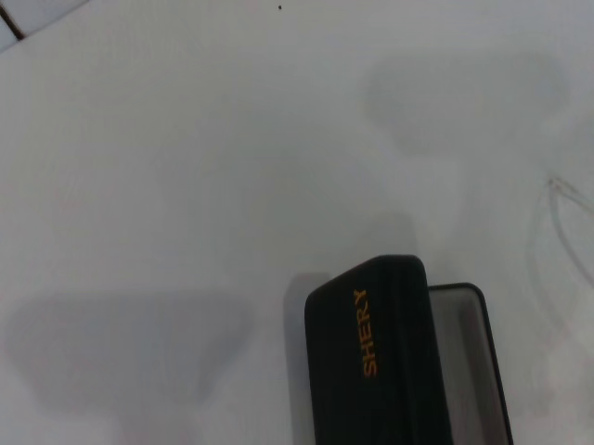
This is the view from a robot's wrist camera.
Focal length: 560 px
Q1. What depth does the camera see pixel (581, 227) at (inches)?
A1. 10.8 in

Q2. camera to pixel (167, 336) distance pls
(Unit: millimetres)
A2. 258 mm

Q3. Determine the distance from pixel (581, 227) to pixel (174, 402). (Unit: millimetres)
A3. 207 mm

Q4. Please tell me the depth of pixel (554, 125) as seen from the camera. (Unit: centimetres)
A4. 29.3 cm

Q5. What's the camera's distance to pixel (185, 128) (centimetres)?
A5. 29.1 cm

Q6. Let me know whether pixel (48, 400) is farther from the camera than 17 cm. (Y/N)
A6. Y

